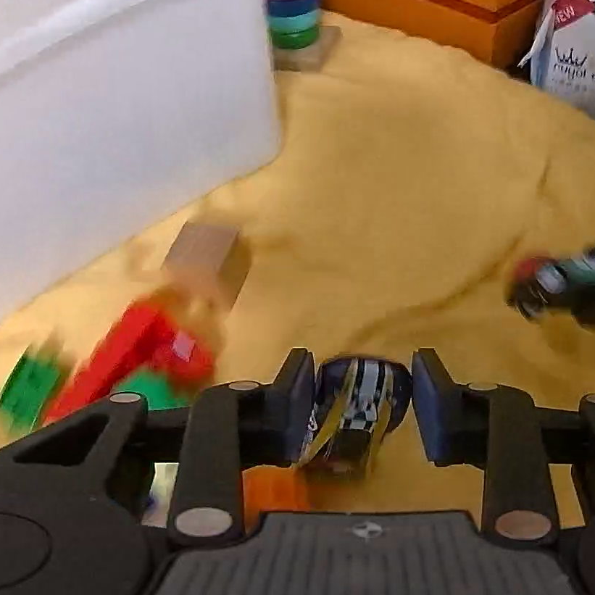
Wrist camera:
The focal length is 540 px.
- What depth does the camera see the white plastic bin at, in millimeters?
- 214 mm.
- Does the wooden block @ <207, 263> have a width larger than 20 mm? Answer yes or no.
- Yes.
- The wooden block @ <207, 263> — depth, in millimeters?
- 240 mm.
